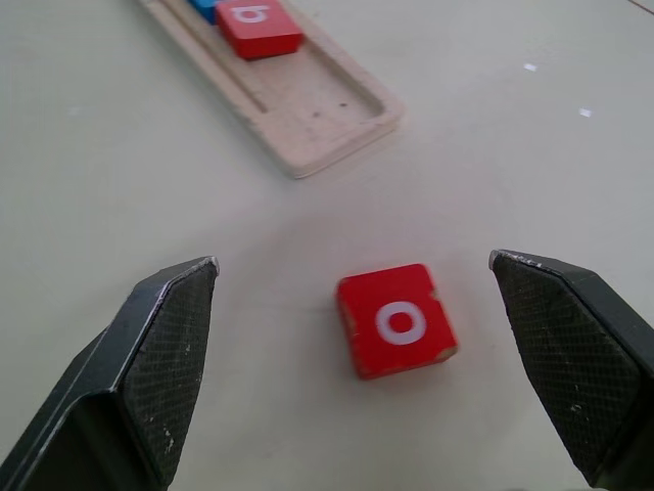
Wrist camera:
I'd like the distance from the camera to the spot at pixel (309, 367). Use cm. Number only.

11.4

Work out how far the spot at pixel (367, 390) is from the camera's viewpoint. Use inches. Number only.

4.4

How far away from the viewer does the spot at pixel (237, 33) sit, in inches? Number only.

6.9

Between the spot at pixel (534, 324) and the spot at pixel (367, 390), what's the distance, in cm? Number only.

4.8

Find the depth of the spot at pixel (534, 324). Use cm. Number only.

8.3

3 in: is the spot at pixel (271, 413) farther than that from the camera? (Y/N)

Y

